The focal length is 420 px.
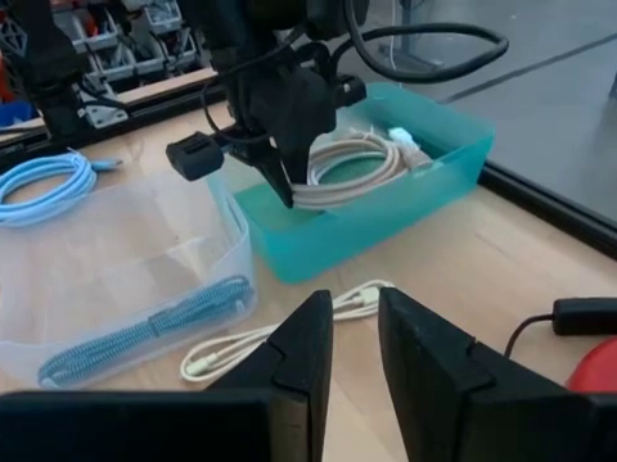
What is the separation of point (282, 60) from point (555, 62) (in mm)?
3226

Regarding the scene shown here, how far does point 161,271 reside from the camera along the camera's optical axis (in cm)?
39.8

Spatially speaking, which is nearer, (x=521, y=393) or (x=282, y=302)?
(x=521, y=393)

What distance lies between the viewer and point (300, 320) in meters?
0.083

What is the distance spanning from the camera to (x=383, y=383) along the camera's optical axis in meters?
0.287

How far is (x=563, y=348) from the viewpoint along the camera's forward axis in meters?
0.289

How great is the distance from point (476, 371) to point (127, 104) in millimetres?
746

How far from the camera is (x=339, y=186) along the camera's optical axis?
0.386 m

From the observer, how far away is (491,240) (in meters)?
0.379

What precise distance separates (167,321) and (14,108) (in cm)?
241.2

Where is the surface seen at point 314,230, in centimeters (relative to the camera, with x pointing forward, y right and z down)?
(33.4, 0.5, 0.0)

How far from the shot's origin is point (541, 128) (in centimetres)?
218.7

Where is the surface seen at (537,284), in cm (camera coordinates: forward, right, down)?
(33.5, 18.7, 4.3)

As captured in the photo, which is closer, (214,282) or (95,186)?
(214,282)

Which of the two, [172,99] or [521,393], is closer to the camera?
[521,393]

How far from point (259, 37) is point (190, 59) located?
2078 mm

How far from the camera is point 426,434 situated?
0.072 meters

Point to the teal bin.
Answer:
[440, 153]

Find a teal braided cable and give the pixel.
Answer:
(144,336)

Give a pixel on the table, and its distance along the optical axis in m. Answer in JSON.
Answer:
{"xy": [504, 277], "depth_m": 0.345}
